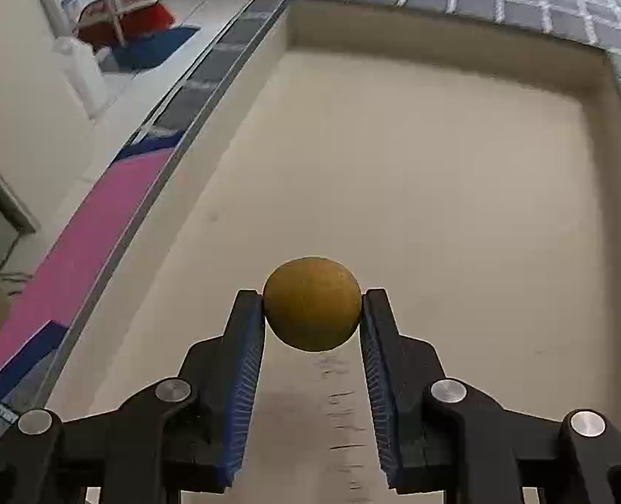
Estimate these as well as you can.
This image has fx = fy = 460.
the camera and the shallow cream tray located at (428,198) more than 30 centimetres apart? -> no
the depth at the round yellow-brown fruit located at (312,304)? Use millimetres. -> 111 millimetres
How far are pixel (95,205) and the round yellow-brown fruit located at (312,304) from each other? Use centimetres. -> 15.4 centimetres
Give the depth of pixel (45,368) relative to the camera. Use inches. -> 6.6 inches
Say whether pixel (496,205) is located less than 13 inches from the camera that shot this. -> yes
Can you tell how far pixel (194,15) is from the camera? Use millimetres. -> 1329 millimetres
